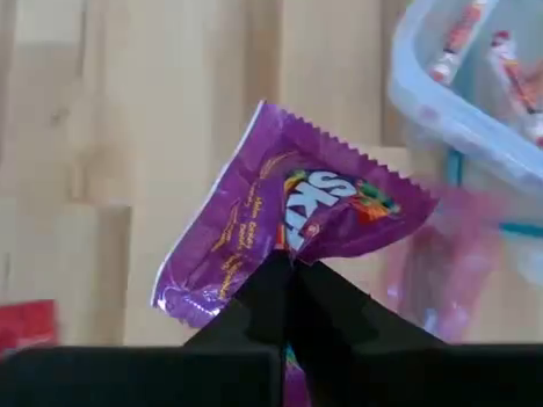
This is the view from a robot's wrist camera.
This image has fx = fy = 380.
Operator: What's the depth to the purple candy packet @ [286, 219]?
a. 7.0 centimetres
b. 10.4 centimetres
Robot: b.
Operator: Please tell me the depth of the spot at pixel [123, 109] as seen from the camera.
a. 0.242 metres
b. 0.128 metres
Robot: a.
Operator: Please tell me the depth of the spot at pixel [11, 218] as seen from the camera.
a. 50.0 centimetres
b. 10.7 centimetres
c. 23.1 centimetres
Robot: c.
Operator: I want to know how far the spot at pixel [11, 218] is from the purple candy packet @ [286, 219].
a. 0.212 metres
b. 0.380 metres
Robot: a.
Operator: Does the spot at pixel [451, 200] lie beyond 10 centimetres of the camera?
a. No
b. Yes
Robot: b.
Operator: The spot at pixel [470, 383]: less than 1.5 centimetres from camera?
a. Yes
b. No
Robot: b.
